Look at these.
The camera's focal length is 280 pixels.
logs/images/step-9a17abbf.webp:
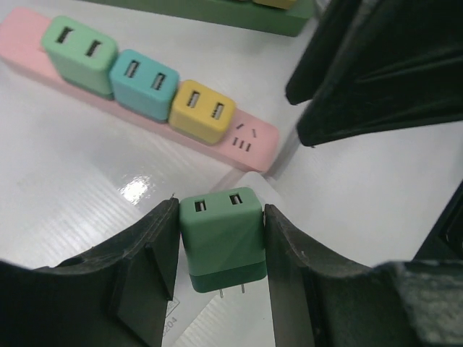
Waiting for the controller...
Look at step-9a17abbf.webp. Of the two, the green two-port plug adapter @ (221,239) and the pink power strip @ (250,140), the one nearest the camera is the green two-port plug adapter.
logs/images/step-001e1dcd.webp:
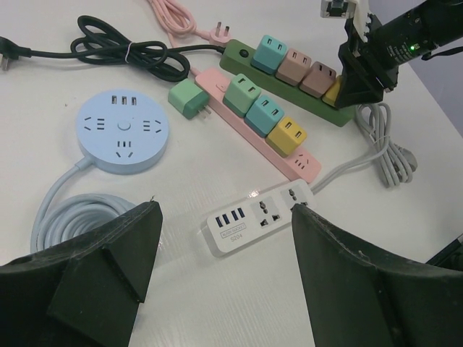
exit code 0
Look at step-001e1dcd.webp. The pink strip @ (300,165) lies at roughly 412 mm from the camera.
